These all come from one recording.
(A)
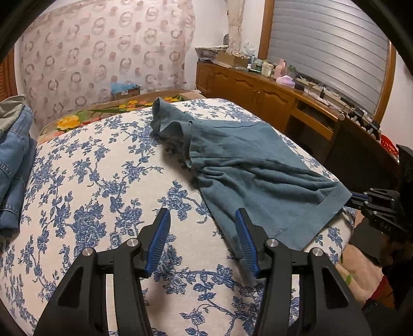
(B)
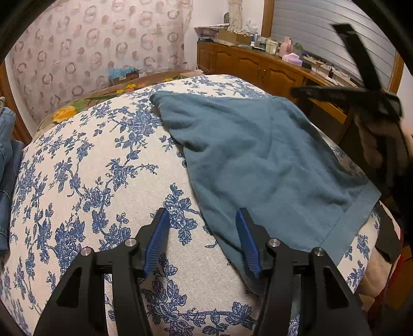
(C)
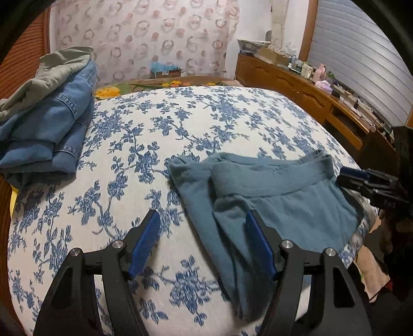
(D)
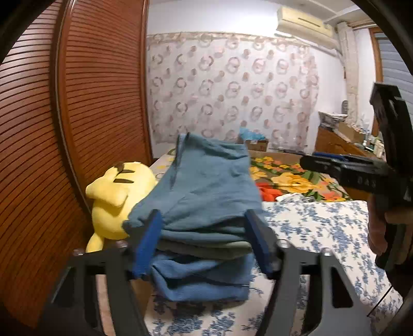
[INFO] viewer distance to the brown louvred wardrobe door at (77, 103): 43 cm
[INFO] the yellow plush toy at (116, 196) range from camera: 43 cm
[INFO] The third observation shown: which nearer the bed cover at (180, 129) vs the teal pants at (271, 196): the teal pants
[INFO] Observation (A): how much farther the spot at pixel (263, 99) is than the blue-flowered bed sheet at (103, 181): 113 cm
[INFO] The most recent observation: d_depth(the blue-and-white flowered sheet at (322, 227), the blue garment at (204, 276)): 14 cm
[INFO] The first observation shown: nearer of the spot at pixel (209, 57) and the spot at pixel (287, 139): the spot at pixel (287, 139)
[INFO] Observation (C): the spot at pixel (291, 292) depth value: 4 cm
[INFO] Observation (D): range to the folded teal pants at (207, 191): 21 cm
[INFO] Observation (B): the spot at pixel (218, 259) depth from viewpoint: 11 cm
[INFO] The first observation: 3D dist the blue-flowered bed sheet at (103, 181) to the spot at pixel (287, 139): 37 cm
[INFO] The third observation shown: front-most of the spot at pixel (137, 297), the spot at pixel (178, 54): the spot at pixel (137, 297)
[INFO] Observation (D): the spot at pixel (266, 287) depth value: 20 cm
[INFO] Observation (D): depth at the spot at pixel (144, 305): 17 cm
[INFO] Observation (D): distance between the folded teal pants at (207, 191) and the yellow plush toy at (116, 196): 35 cm
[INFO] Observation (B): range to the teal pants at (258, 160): 16 cm
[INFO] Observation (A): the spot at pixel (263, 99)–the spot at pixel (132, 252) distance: 159 cm
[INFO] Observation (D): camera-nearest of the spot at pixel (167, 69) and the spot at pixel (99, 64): the spot at pixel (99, 64)
